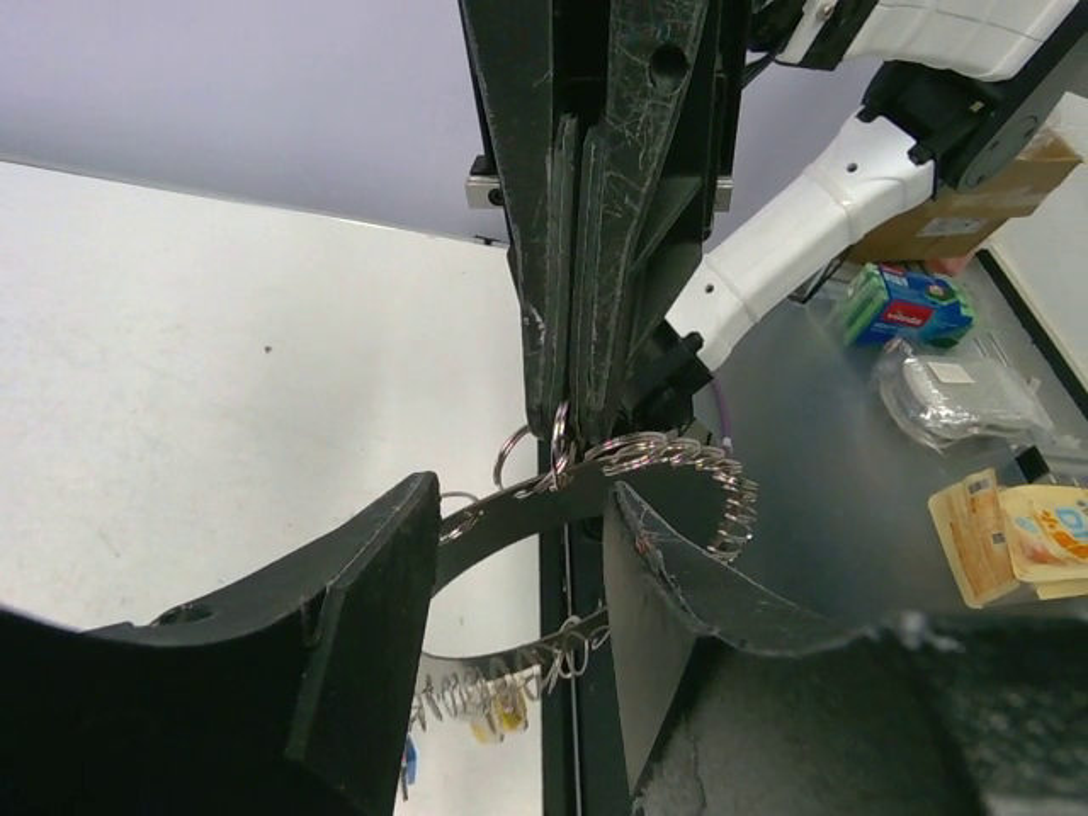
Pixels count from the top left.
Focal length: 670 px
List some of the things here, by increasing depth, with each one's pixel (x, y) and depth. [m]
1. yellow food pouch: [1048, 526], 0.580 m
2. clear plastic bag: [940, 402], 0.655 m
3. blue green box: [886, 301], 0.715 m
4. brown cardboard box: [956, 223], 0.901 m

